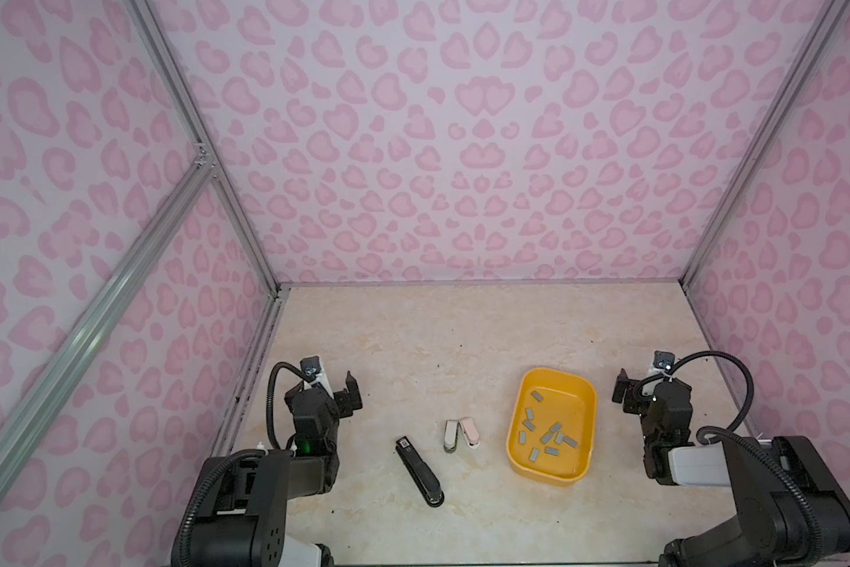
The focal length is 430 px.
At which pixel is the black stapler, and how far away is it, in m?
(425, 479), 0.848 m
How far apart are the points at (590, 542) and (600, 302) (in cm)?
62.0
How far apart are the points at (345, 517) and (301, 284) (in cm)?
68.2
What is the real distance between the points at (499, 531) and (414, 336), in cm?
50.4
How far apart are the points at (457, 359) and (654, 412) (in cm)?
47.3
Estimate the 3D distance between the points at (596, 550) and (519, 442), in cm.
24.0
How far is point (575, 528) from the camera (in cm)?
82.4
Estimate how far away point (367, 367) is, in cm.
106.8
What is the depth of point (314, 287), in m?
1.240
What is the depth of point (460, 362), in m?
1.065
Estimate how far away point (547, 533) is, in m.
0.819
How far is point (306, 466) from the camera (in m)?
0.627
